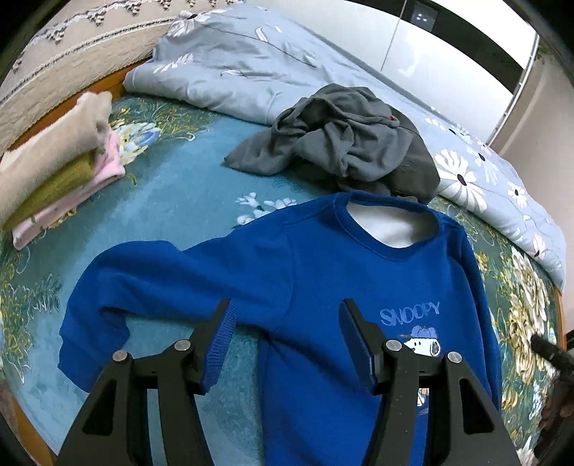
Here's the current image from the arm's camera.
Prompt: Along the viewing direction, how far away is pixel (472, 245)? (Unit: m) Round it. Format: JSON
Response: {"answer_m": 0.36}

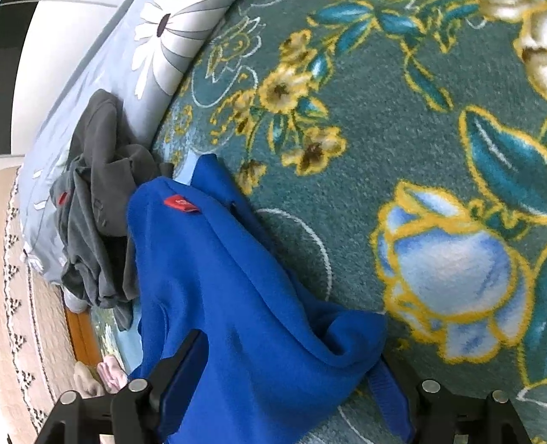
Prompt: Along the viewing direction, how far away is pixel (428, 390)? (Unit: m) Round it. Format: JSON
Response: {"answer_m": 0.06}

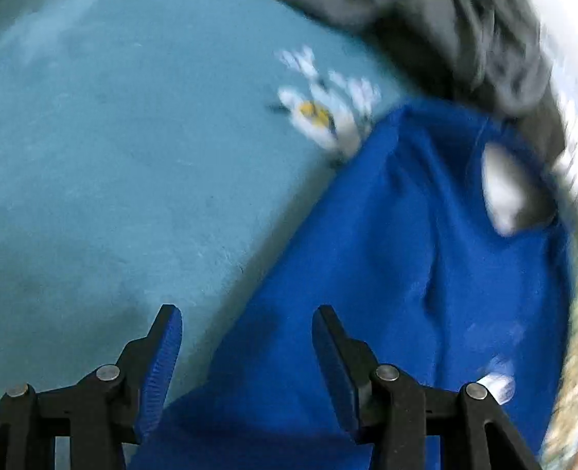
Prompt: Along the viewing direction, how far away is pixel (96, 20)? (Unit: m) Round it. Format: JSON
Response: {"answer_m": 0.16}

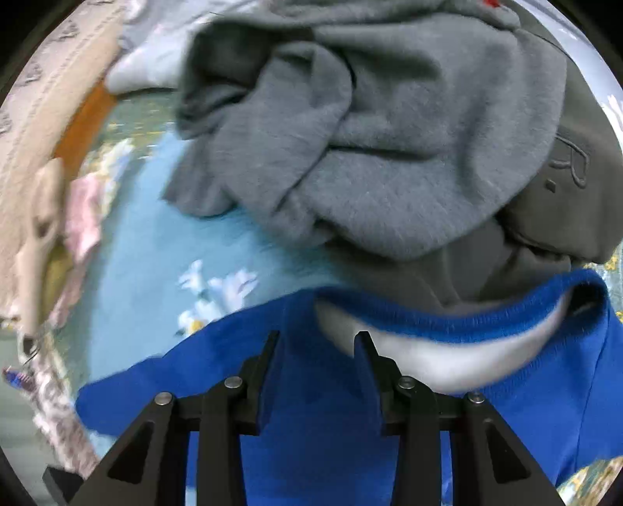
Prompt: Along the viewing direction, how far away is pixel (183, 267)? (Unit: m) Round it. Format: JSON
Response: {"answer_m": 0.18}

